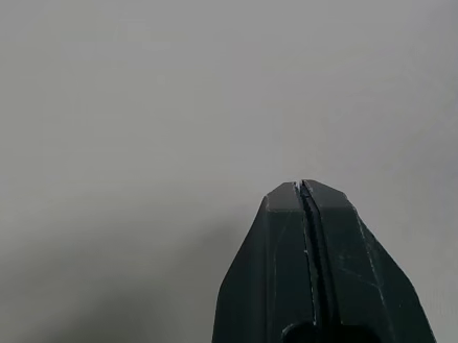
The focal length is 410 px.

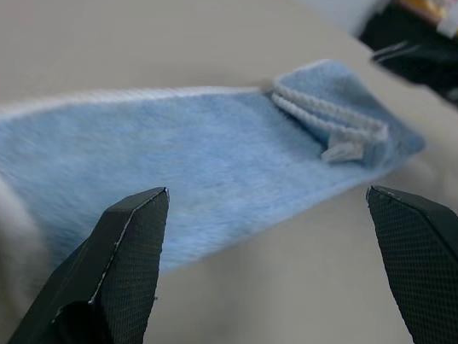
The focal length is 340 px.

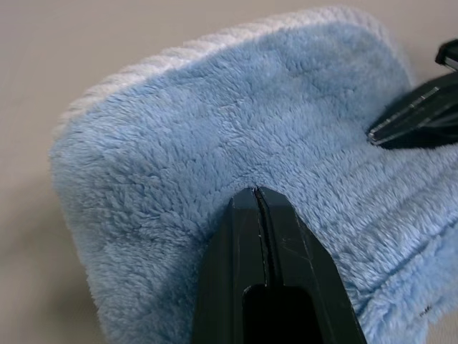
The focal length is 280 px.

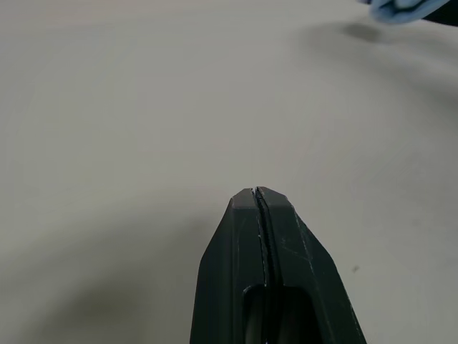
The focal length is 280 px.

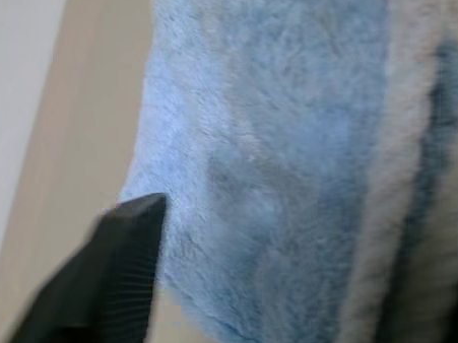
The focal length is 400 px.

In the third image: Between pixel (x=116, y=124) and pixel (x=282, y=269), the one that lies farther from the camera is pixel (x=116, y=124).
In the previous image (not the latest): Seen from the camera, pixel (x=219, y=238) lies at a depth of 6.9 cm.
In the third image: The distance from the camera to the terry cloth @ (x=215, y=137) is 10.4 cm.
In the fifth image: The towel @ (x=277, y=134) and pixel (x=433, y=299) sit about 4.3 cm from each other.
